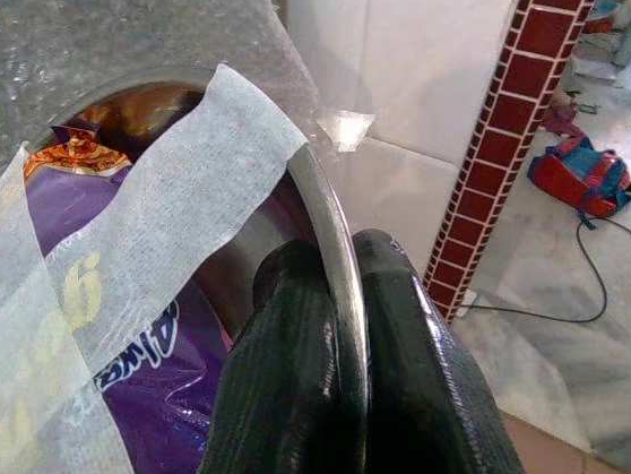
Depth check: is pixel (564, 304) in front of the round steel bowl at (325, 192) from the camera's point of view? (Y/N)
N.
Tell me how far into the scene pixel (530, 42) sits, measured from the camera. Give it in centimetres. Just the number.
52
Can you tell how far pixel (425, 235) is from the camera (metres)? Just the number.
0.76
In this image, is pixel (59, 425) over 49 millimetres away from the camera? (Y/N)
Y.
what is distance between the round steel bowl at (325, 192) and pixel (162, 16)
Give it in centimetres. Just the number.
21
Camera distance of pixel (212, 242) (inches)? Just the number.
3
